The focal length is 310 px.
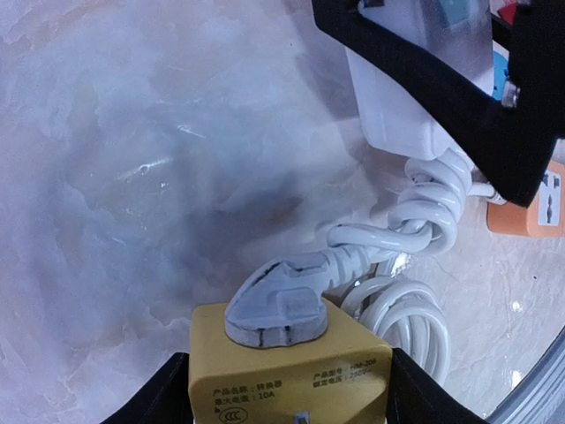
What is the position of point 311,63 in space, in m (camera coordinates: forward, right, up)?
(0.129, 0.013, 0.067)

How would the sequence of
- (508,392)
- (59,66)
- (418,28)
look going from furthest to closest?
1. (508,392)
2. (59,66)
3. (418,28)

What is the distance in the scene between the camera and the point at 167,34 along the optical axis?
0.367 feet

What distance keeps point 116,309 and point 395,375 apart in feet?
0.363

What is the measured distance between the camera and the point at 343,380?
0.080 m

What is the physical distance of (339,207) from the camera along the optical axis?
138mm

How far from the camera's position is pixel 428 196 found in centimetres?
11.0

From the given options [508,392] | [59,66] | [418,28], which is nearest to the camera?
[418,28]

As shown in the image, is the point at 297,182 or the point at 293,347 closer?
the point at 293,347

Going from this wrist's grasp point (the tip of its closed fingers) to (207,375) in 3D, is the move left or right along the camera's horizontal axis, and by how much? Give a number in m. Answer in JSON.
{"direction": "left", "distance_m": 0.021}

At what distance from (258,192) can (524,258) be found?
0.205 m

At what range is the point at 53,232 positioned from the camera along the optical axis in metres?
0.106

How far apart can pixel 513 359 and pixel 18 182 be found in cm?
35.4

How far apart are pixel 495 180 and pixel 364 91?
0.206 feet

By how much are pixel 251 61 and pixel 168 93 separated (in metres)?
0.037

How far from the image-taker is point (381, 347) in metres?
0.082

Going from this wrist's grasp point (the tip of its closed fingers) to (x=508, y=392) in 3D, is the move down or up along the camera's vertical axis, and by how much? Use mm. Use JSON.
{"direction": "down", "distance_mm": 118}

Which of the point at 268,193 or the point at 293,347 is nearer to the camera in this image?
the point at 293,347

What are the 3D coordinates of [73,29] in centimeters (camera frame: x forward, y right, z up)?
(9.9, -9.3, 8.1)

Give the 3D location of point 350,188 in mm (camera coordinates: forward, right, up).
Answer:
(139, 30, 11)

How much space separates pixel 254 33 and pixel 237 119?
4.1 centimetres

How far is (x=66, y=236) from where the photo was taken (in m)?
0.108

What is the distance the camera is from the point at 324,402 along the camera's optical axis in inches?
3.10

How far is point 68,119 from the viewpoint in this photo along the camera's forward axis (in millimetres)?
104

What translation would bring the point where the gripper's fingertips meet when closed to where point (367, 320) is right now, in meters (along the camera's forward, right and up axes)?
(0.041, 0.038, 0.001)

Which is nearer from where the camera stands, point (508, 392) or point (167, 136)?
point (167, 136)

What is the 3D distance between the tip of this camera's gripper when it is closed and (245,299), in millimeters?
27
